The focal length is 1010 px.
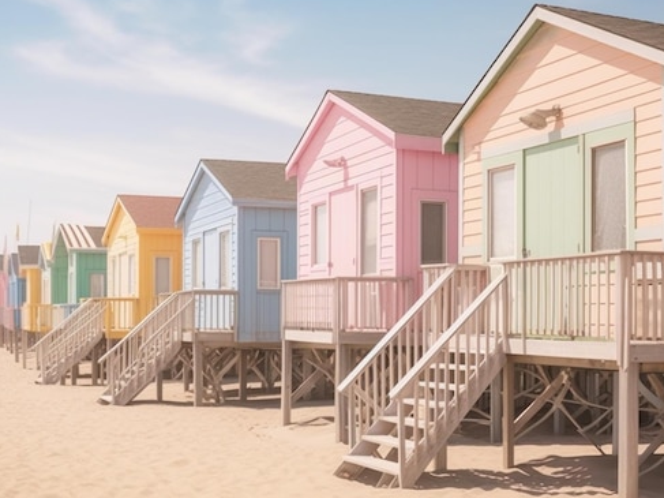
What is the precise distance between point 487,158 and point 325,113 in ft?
19.2

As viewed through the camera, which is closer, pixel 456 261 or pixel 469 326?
pixel 469 326

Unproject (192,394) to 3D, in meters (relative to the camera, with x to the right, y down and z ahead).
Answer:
(-3.45, 3.62, 25.05)

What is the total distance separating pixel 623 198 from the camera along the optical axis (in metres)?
12.0

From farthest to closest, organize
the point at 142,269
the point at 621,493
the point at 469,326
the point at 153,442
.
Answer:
1. the point at 142,269
2. the point at 153,442
3. the point at 469,326
4. the point at 621,493

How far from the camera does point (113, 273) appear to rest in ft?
108

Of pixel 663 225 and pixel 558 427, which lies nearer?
pixel 663 225

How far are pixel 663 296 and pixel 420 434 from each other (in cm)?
391

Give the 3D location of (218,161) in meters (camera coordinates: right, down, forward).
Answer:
(-2.84, -2.19, 25.39)

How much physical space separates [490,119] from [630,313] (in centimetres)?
499

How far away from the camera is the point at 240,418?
20.0 meters

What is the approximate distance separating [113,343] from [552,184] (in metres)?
20.4

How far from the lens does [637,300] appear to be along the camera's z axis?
1119 centimetres

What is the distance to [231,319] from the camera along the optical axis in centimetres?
2285

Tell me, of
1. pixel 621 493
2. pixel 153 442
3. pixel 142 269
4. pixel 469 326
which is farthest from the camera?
pixel 142 269

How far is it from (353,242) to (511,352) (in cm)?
635

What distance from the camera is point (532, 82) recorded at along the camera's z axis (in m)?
13.8

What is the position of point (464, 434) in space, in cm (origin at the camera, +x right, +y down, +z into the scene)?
(225, 316, 1727)

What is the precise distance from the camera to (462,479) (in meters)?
12.5

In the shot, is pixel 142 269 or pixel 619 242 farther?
pixel 142 269

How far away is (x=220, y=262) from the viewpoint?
24.2 meters

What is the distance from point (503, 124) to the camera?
47.2ft

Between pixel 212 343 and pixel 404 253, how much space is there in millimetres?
7143
